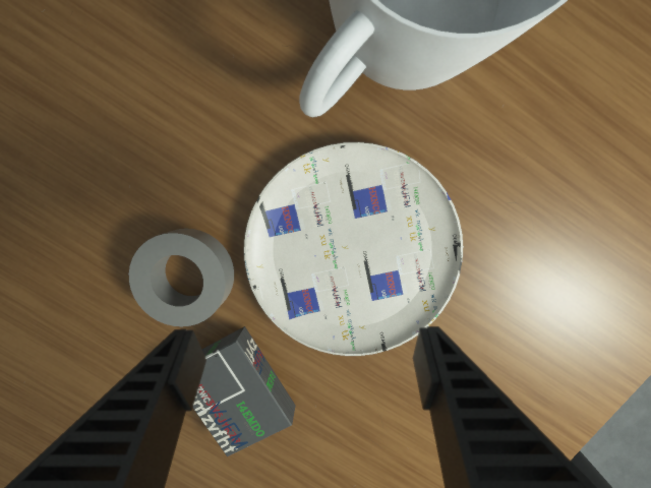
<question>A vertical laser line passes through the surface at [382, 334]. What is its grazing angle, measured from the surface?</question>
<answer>64 deg</answer>
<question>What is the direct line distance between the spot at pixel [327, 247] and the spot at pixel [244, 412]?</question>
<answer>12 centimetres</answer>
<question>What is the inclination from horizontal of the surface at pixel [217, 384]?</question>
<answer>0 deg</answer>
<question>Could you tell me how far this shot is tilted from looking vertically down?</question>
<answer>11 deg</answer>
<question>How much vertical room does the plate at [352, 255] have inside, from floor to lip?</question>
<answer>1 centimetre</answer>
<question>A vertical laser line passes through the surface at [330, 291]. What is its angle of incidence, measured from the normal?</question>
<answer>0 deg</answer>
